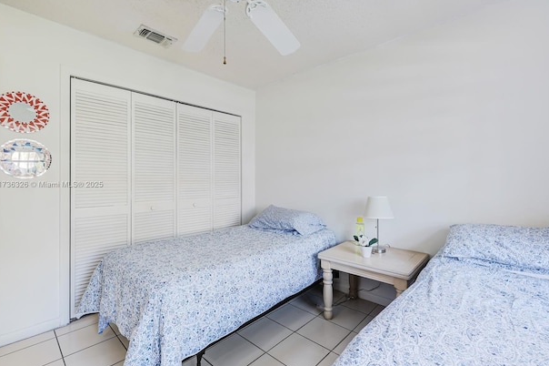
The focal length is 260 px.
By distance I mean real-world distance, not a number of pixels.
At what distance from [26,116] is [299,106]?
2585mm

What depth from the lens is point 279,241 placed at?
2.41 metres

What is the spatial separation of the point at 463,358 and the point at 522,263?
45.3 inches

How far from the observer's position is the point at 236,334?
7.00 feet

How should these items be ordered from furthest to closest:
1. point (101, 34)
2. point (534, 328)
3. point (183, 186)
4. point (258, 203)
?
1. point (258, 203)
2. point (183, 186)
3. point (101, 34)
4. point (534, 328)

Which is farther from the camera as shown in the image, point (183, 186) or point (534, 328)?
point (183, 186)

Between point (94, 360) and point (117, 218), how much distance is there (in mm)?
1169

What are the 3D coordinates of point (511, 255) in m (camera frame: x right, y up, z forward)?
(1.46, -0.45, 1.57)

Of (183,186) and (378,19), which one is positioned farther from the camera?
(183,186)

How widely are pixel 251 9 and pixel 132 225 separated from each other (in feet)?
7.33

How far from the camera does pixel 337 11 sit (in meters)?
2.03

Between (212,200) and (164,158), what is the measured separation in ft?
2.54

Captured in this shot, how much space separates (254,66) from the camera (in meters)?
2.97

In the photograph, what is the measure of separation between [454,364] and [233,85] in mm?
3499

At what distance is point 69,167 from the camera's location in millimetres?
2265

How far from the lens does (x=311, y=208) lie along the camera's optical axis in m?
3.11

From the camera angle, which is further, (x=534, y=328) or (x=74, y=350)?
(x=74, y=350)

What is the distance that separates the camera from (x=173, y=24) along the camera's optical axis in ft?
7.14

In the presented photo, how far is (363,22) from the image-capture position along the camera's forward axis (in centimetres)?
217

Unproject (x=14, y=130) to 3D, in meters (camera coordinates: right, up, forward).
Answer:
(-2.00, 0.40, 2.01)

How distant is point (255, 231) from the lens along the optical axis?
9.47 ft

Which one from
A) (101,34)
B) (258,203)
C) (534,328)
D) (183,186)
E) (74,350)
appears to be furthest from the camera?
(258,203)

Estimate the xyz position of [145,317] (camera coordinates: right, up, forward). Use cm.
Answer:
(-70, -73, 141)
